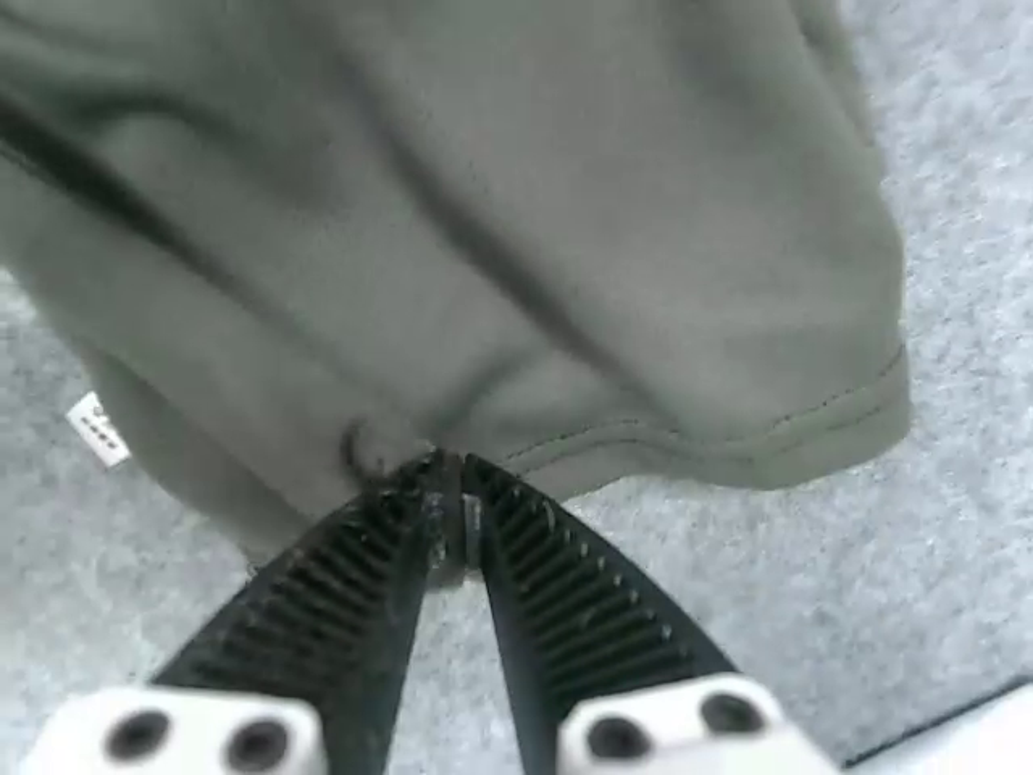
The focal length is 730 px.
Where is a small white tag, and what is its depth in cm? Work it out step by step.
Pixel: (87, 415)
Opposite edges: (79, 401), (115, 464)
Span in pixels = sqrt((115 - 79)^2 + (464 - 401)^2) = 73 px
Real span ≈ 1.7 cm
Depth = focal length * real span / span in pixels = 730 * 1.7 / 73 = 17.0 cm
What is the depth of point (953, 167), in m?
0.154
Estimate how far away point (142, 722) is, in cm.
7.3
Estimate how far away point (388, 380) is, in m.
0.158
